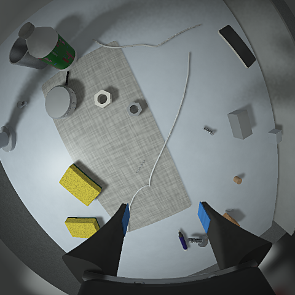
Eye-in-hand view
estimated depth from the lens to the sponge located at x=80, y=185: 337 millimetres.
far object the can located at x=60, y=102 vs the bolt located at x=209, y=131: The bolt.
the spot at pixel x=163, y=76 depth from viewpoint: 320 millimetres.
